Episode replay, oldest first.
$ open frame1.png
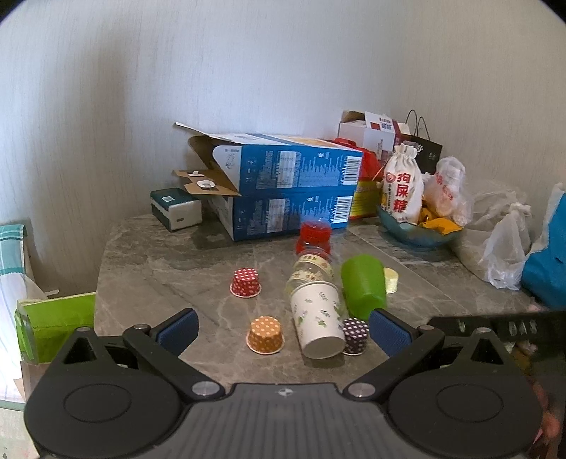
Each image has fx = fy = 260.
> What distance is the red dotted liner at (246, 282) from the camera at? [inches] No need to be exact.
15
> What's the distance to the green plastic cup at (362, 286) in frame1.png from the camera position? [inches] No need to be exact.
14
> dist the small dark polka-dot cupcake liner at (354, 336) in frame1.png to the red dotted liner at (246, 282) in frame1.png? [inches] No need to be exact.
7
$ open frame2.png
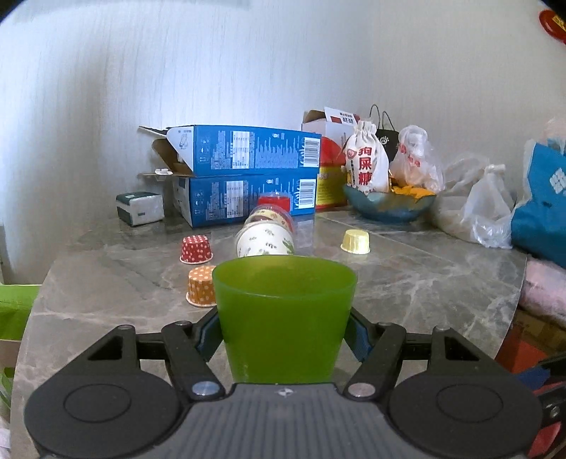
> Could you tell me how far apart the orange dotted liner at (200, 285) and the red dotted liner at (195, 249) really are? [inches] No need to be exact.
4
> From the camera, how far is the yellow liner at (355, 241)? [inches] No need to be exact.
16
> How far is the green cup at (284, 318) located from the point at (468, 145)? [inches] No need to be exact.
40
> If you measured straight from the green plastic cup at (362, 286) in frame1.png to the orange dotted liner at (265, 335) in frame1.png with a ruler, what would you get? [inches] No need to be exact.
6
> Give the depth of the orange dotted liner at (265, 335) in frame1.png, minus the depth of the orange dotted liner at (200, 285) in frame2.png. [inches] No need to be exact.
2
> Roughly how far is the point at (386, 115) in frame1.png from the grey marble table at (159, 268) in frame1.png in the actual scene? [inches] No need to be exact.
39
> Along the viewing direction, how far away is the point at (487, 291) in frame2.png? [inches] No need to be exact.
11
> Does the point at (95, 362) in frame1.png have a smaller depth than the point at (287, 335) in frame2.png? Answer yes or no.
Yes.
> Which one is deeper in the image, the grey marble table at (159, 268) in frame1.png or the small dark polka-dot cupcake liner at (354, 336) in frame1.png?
grey marble table
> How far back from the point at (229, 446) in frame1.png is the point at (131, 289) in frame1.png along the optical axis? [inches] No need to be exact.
14
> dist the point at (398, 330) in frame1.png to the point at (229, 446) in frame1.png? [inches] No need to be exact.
4
